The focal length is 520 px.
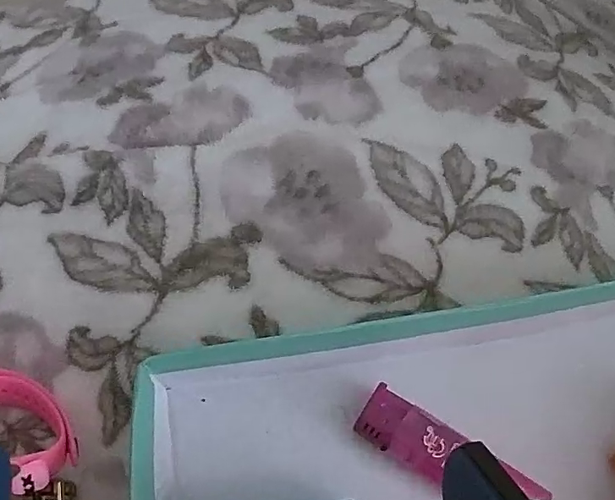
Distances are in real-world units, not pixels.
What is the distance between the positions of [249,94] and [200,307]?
12.2 cm

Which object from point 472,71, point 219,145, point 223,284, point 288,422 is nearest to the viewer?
point 288,422

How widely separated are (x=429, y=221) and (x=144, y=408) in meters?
0.15

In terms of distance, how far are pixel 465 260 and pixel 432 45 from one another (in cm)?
14.6

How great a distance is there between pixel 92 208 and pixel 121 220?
0.68 inches

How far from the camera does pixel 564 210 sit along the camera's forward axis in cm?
23.8

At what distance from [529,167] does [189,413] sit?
201 mm

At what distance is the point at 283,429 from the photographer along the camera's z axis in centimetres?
18.1

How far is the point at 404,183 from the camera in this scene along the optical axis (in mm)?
239

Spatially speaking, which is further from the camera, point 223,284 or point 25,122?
point 25,122

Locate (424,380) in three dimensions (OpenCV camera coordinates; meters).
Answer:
(0.045, 0.048, 0.191)

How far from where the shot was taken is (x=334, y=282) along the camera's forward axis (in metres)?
0.21

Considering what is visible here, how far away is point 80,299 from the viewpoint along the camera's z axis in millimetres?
206

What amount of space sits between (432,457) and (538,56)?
257 mm

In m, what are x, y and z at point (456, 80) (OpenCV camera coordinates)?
(0.087, -0.096, 0.278)

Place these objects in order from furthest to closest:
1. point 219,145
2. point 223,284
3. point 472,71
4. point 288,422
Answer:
point 472,71, point 219,145, point 223,284, point 288,422

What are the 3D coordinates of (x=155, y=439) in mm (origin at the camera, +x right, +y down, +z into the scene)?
(-51, 65, 166)

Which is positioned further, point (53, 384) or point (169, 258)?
point (169, 258)

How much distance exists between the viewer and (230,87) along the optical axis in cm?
26.9

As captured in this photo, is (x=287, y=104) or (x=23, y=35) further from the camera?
(x=23, y=35)

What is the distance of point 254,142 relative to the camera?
24.7 cm

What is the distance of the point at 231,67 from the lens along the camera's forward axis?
0.28 metres

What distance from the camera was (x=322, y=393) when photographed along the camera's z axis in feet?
0.62
